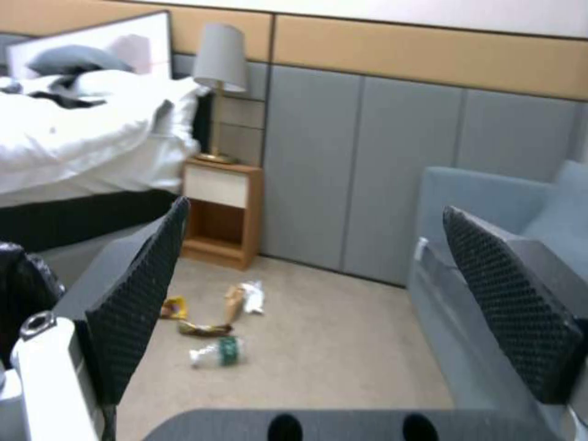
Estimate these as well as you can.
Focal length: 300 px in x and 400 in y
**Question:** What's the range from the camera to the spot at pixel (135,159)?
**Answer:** 128 cm

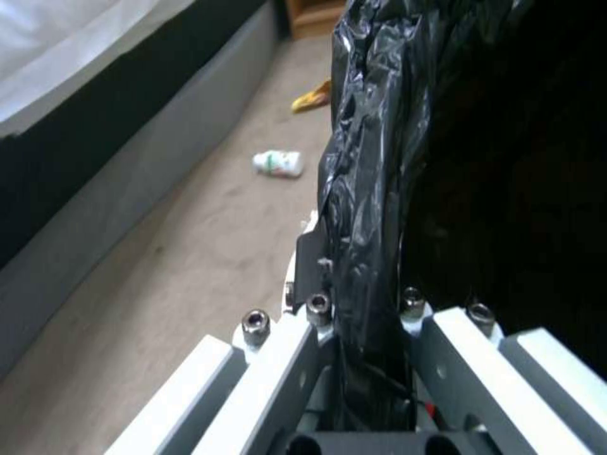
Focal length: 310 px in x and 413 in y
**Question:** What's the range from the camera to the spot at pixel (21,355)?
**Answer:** 63 cm

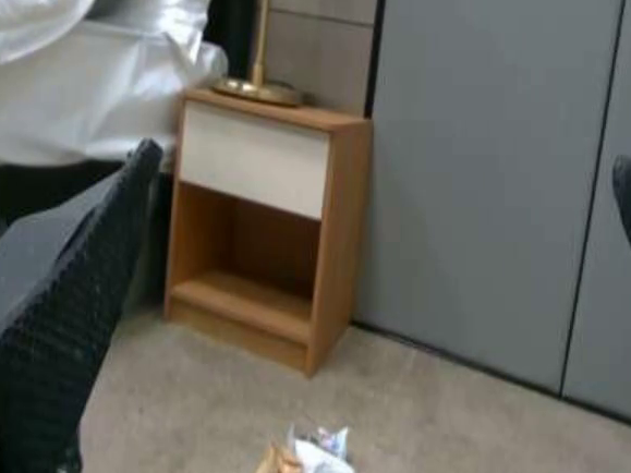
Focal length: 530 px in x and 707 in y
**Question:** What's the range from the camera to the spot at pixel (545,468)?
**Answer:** 101 cm

